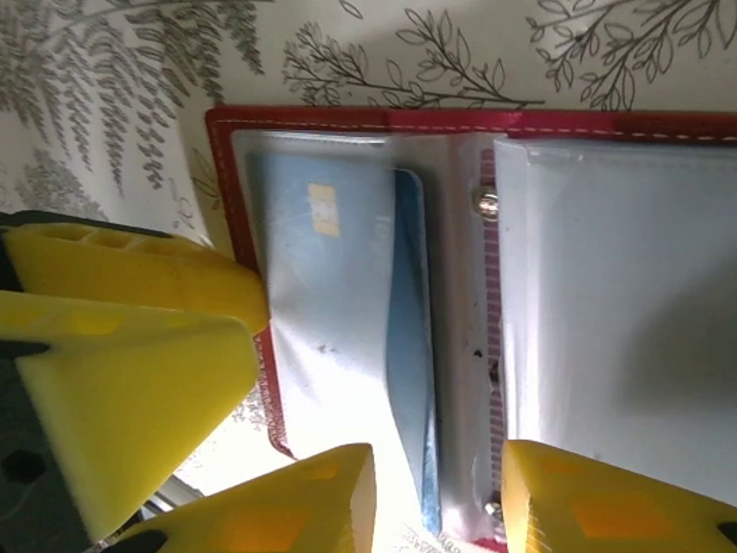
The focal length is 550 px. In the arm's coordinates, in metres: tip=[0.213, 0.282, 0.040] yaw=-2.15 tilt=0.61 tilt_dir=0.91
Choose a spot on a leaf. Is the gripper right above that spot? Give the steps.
Leaf: pixel (729, 2)
Spot straight below the gripper: (506, 395)
Gap right in the image ≈ 0.029 m
Gap up in the image ≈ 0.072 m
Image right, in the arm's axes = (cos(yaw), sin(yaw)) = (cos(-2.15), sin(-2.15)) = (-0.547, -0.837)
Image up, in the arm's axes = (-sin(yaw), cos(yaw)) = (0.837, -0.547)
Move = gap right × image right + gap up × image up = 0.029 × (-0.547, -0.837) + 0.072 × (0.837, -0.547) = (0.044, -0.064) m
New position = tip + move = (0.213, 0.282) + (0.044, -0.064) = (0.257, 0.218) m
Length of the move = √(0.044² + (-0.064)²) = 0.078 m
Lined up (within 0.02 m)? 0.078 ≥ 0.02, so no
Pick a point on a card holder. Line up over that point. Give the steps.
Card holder: pixel (604, 200)
Spot straight below the gripper: (506, 395)
Gap right in the image ≈ 0.016 m
Gap up in the image ≈ 0.044 m
Image right, in the arm's axes = (cos(yaw), sin(yaw)) = (cos(-2.15), sin(-2.15)) = (-0.547, -0.837)
Image up, in the arm's axes = (-sin(yaw), cos(yaw)) = (0.837, -0.547)
Move = gap right × image right + gap up × image up = 0.016 × (-0.547, -0.837) + 0.044 × (0.837, -0.547) = (0.028, -0.037) m
New position = tip + move = (0.213, 0.282) + (0.028, -0.037) = (0.241, 0.245) m
Length of the move = √(0.028² + (-0.037)²) = 0.046 m
Already lined up (within 0.02 m)? 0.046 ≥ 0.02, so no
